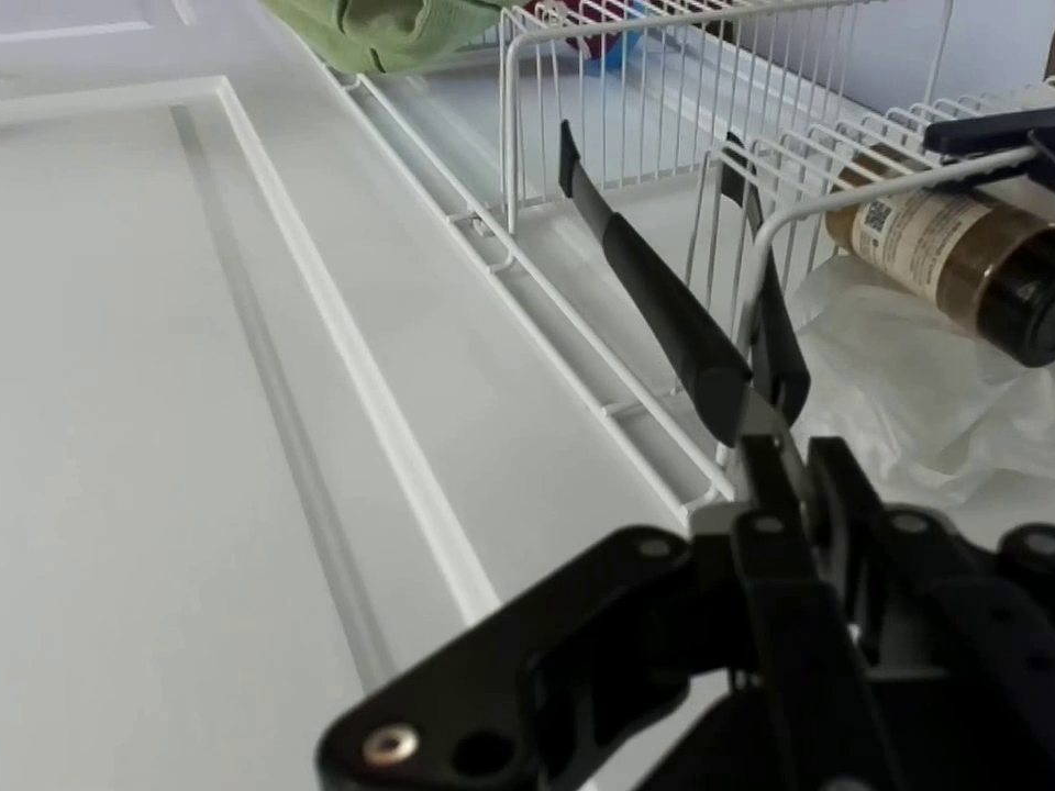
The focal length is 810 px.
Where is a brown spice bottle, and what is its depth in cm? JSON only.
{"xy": [973, 258], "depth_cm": 27.5}
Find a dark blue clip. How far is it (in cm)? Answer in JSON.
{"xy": [1039, 144], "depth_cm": 27.1}
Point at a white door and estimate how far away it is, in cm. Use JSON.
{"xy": [215, 386], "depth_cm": 35.7}
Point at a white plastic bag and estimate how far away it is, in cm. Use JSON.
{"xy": [984, 408], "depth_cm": 29.0}
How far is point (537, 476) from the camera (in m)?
0.32
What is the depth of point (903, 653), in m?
0.12
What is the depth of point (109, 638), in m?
0.26
